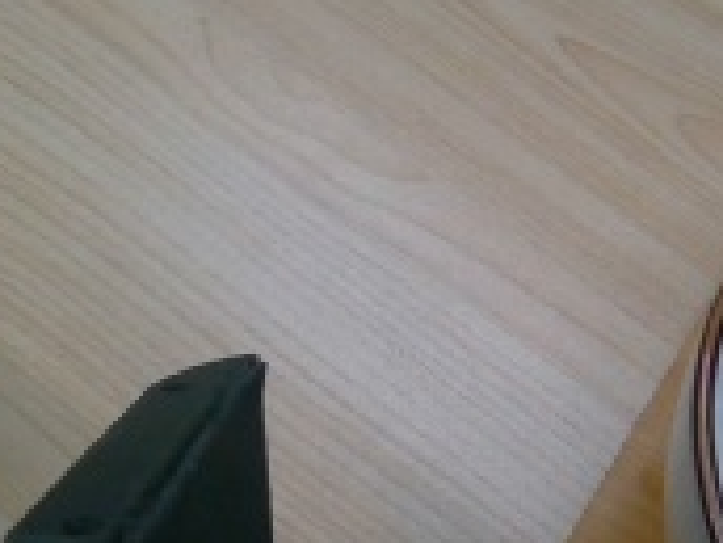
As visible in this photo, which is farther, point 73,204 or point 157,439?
point 73,204

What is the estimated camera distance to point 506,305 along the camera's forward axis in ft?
0.654

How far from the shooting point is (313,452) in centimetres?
18.1

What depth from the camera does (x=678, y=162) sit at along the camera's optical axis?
222mm

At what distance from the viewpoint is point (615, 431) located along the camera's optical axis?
18.2cm

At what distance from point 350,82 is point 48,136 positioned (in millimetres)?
72

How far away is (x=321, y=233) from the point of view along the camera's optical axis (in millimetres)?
211

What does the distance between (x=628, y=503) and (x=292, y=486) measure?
6.5 cm

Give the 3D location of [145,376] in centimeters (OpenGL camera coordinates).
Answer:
(-4.3, -2.2, -19.1)

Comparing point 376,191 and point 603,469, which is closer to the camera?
point 603,469

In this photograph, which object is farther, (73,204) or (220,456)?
(73,204)

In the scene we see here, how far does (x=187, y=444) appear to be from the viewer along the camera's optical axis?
0.272ft

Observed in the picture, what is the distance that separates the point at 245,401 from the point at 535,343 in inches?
4.37

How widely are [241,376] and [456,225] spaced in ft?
0.402

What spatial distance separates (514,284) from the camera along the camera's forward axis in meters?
0.202

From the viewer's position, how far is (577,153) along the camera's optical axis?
0.223m

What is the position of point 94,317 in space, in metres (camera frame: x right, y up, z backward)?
(-0.055, -0.010, -0.199)

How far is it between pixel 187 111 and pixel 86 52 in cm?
3.2

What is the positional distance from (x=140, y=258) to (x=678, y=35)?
0.153m

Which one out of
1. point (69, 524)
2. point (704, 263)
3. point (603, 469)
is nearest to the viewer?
point (69, 524)

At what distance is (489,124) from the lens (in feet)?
0.751

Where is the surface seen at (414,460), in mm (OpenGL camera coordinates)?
(11, -38, -179)

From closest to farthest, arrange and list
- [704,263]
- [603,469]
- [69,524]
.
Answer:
1. [69,524]
2. [603,469]
3. [704,263]
